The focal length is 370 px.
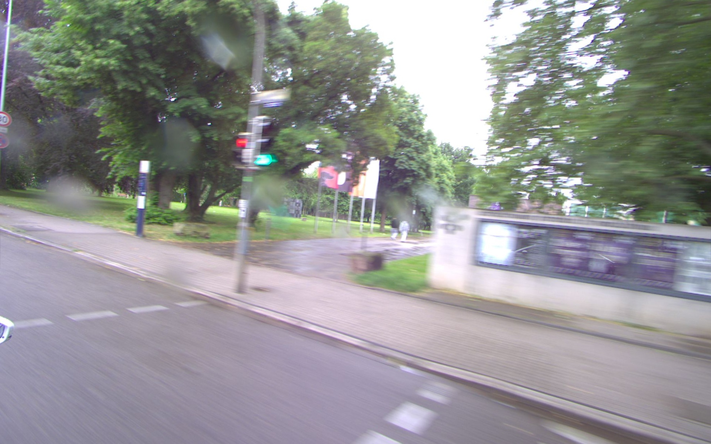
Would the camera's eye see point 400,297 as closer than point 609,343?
No

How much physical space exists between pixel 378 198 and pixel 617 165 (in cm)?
2976

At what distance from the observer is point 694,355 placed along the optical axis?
5.31 meters

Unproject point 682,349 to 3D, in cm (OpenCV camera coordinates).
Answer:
(483, 168, 543)

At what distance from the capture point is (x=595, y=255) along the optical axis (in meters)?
6.89

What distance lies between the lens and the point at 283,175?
724 inches

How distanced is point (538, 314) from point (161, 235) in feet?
40.8

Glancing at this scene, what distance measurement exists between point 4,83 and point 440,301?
26.1 metres

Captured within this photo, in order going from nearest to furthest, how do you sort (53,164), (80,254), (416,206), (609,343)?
1. (609,343)
2. (80,254)
3. (53,164)
4. (416,206)

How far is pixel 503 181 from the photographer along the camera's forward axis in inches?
454

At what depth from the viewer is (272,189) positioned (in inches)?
694

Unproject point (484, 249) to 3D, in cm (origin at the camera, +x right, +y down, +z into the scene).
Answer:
(276, 36, 791)

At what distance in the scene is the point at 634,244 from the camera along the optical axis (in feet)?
21.6

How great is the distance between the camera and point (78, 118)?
22.2 meters

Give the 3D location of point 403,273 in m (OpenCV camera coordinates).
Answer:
(1.32, 1.14, 10.32)

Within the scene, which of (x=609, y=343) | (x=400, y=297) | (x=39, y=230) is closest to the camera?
(x=609, y=343)

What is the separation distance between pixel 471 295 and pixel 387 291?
1797mm

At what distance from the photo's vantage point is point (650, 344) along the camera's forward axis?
18.4 ft

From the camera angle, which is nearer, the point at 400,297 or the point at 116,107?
the point at 400,297

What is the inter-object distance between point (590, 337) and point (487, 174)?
343 inches

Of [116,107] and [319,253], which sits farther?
[116,107]

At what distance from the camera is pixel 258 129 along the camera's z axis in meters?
6.24

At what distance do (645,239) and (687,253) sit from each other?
0.60m
